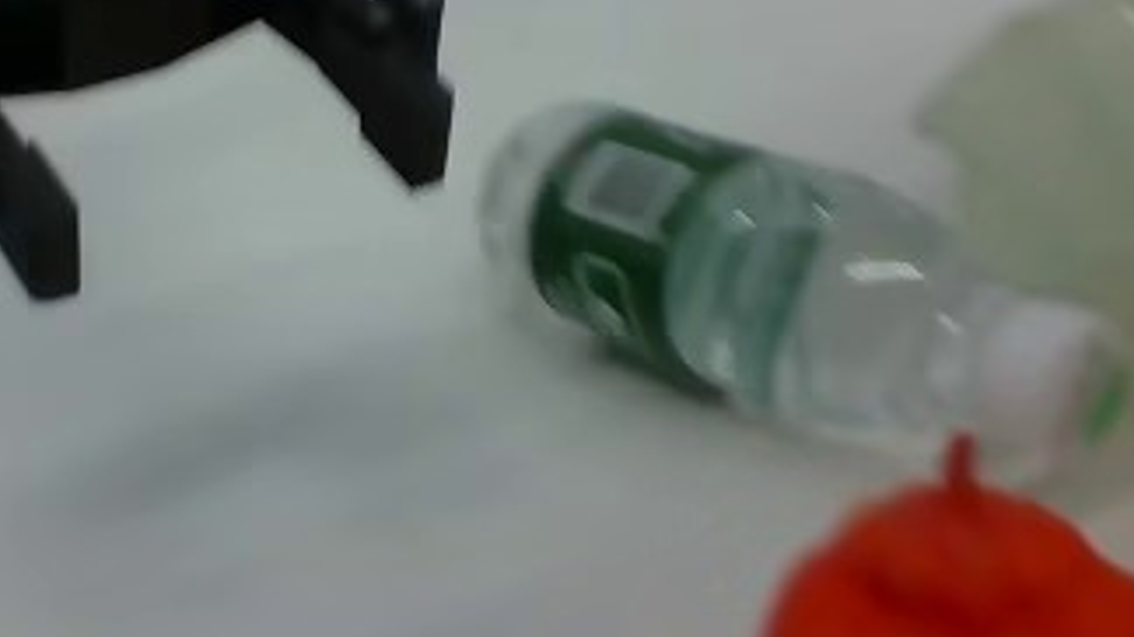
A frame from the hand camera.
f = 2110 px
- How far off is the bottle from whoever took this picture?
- 49.3cm
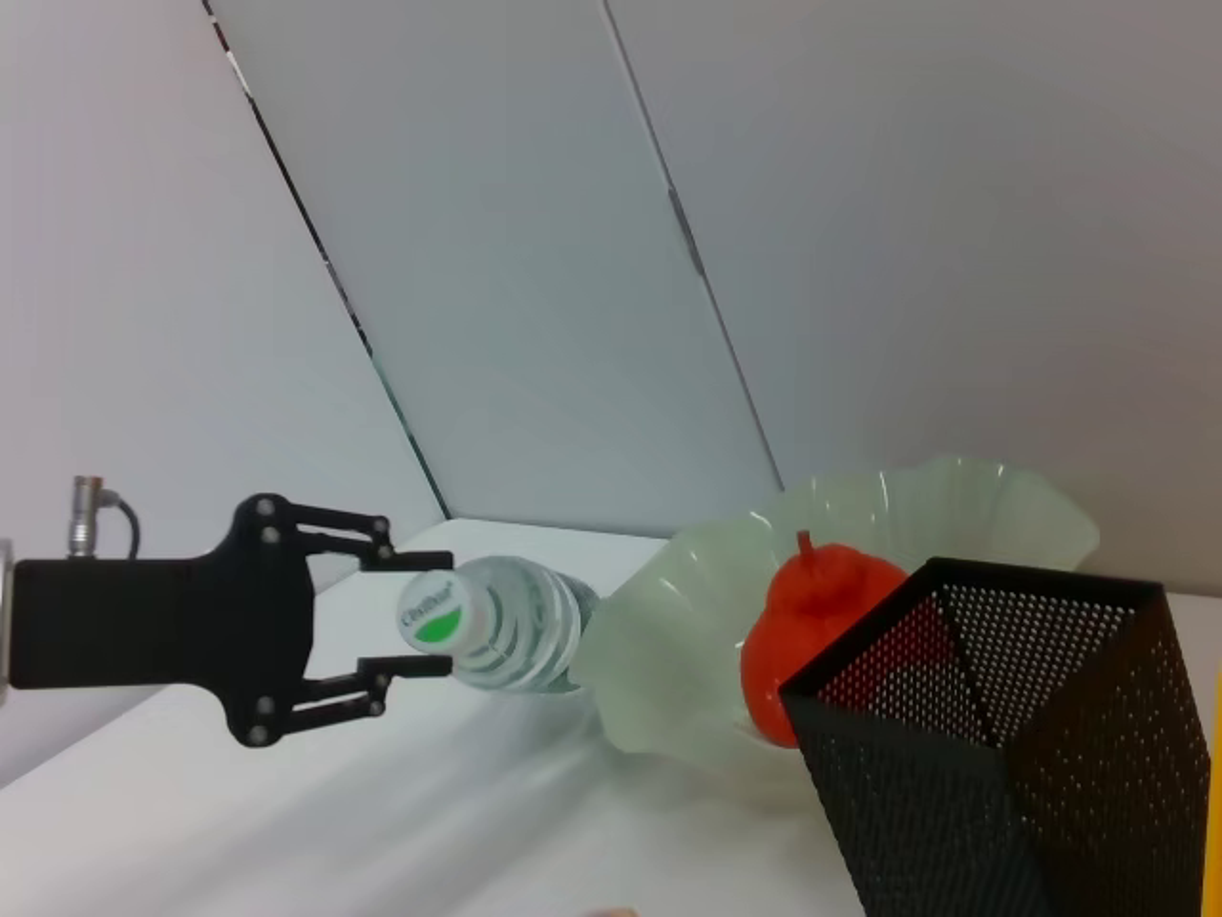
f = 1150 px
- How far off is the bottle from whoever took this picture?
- 48.6cm
